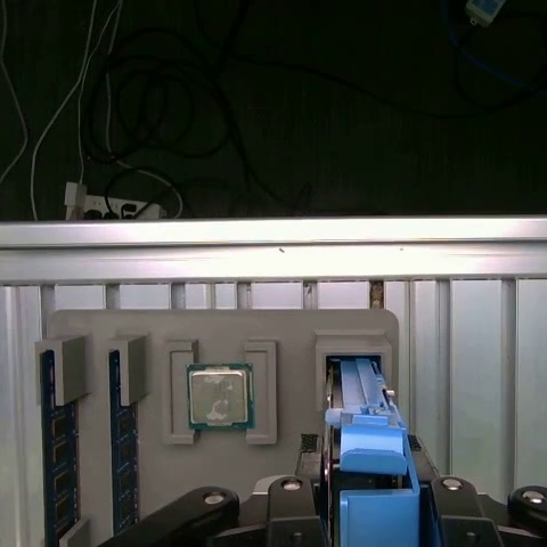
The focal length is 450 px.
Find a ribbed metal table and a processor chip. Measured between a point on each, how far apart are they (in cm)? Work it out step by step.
Ribbed metal table: at (544, 377), depth ≈ 27.4 cm
Processor chip: at (221, 397), depth ≈ 25.2 cm
Difference across the image ≈ 19.1 cm
Depth difference = 27.4 - 25.2 = 2.2 cm
Straight-line distance = sqrt(difference across the image^2 + depth difference^2) = sqrt(19.1^2 + 2.2^2) = 19.2 cm
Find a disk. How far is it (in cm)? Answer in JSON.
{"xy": [360, 393], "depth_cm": 17.4}
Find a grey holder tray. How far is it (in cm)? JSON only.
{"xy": [283, 331], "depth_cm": 26.3}
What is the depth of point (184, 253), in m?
0.271
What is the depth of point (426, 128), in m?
1.089
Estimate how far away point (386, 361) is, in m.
0.231
